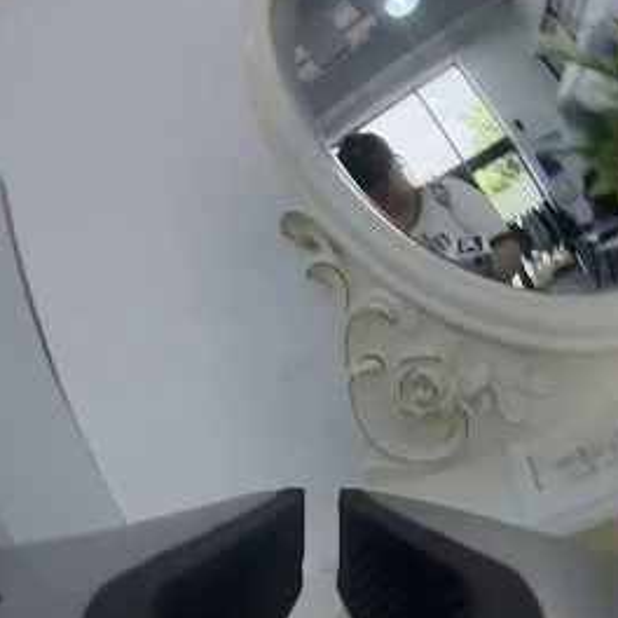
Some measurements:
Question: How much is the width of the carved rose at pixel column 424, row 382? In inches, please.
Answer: roughly 2.3 in

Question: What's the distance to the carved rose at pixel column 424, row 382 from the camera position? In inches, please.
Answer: roughly 12.7 in

